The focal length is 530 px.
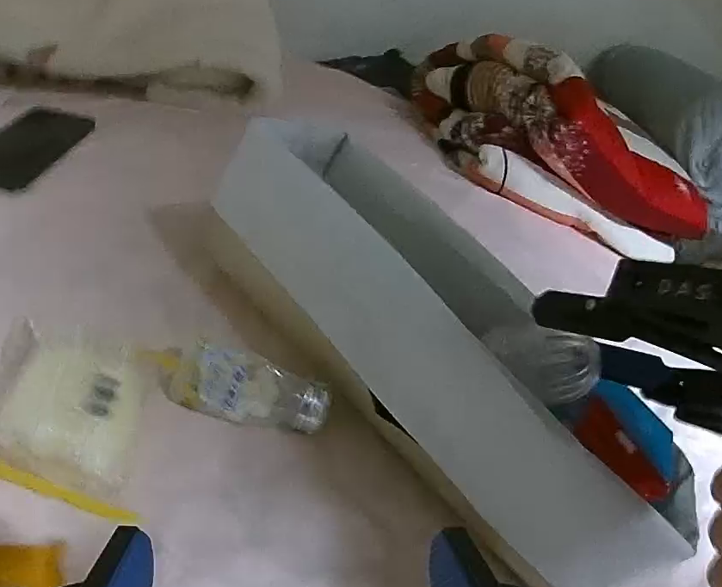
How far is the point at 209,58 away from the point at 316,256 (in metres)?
0.442

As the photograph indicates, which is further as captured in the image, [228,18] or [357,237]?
[228,18]

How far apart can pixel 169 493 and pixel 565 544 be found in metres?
0.201

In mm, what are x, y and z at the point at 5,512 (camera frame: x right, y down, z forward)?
(-160, 93, 183)

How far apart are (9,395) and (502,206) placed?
2.295 feet

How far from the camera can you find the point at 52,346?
0.727 feet

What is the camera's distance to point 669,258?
885 mm

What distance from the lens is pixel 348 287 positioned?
27.3 cm

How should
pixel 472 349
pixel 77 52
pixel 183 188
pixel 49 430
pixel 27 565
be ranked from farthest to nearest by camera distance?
pixel 77 52 → pixel 183 188 → pixel 472 349 → pixel 49 430 → pixel 27 565

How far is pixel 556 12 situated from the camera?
1.147 m

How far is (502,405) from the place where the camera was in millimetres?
236

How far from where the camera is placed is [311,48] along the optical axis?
3.688 ft

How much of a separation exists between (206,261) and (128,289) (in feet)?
0.226

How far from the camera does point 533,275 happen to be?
0.603m

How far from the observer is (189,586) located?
0.196 metres

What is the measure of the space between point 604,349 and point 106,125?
52.1 cm

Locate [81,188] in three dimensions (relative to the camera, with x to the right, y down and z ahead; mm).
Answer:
(-231, -98, 398)

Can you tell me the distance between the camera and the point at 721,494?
0.157 m

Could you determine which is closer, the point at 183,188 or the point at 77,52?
the point at 183,188

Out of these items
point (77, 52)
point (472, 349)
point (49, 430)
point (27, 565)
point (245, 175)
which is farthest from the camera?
point (77, 52)

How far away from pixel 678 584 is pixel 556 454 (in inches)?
9.08

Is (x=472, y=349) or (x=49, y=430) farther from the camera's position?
(x=472, y=349)

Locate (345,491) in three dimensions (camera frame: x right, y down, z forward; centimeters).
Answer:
(-0.7, 10.6, 27.1)
